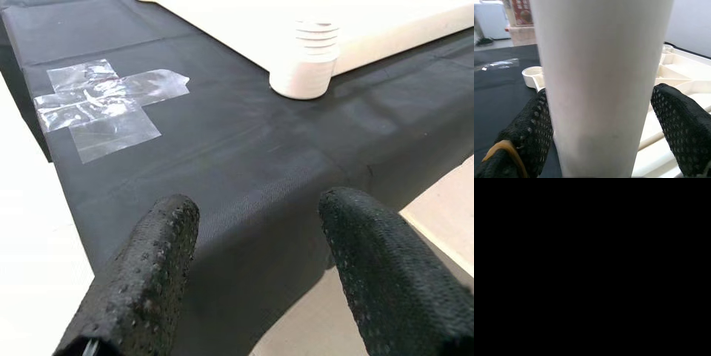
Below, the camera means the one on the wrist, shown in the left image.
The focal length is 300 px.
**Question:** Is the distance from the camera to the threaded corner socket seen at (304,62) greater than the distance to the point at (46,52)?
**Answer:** no

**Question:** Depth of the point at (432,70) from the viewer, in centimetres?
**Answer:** 32.0 centimetres, roughly.

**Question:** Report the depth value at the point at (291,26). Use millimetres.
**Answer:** It's about 231 millimetres away.

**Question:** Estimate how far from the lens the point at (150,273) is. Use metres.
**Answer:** Somewhere near 0.061 metres.

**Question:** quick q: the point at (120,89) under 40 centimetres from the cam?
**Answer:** yes

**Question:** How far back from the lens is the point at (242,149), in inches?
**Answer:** Around 8.3 inches.

